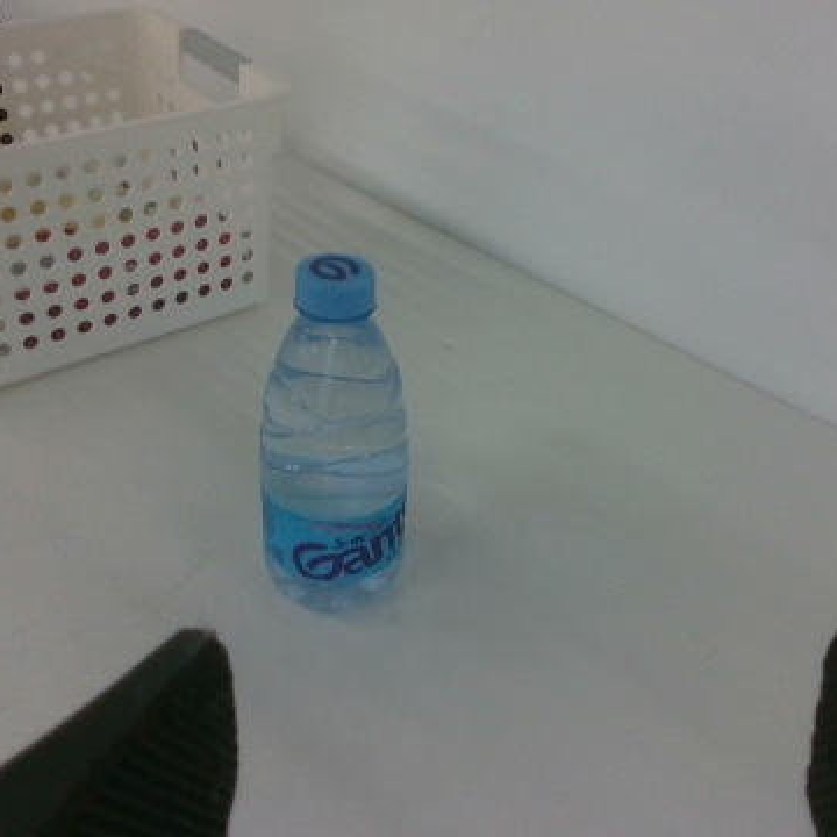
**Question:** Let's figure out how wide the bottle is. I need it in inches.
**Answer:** approximately 2.3in

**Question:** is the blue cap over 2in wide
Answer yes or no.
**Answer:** no

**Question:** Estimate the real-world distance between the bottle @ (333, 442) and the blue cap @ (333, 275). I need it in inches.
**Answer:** approximately 2.7in

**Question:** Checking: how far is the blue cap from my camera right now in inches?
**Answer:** approximately 16.0in

